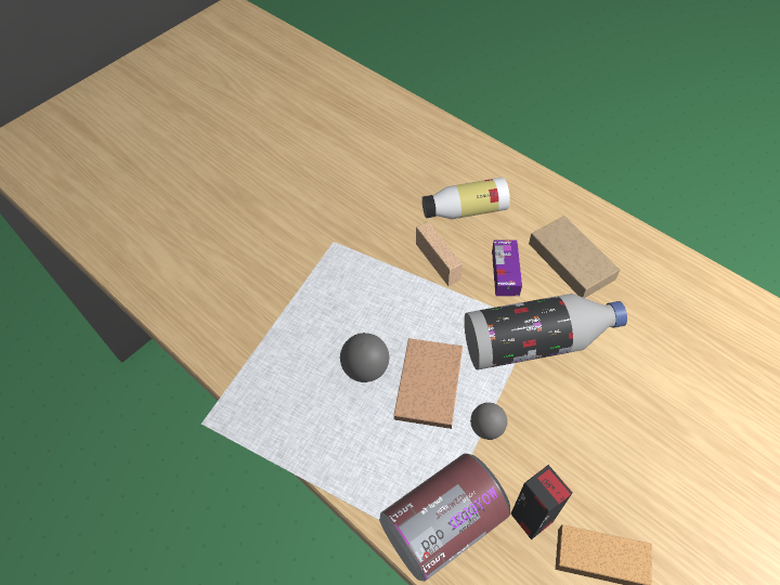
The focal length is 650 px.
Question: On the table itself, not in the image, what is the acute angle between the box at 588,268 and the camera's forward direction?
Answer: 29°

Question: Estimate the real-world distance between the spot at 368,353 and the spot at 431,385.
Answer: 3.3 inches

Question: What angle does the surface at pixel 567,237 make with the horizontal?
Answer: 0°

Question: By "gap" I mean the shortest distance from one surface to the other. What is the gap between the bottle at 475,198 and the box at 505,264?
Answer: 2.1 inches

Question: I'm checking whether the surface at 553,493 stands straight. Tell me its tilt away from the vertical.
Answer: 90°

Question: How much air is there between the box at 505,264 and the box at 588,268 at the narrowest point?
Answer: 0.9 inches

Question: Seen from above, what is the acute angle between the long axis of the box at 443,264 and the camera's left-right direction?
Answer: 60°

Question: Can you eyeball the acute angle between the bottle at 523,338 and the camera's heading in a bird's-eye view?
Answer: 82°

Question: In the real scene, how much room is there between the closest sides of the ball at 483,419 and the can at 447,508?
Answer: 1.3 inches

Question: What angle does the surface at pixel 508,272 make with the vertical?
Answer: 90°

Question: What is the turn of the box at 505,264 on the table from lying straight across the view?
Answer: 89°

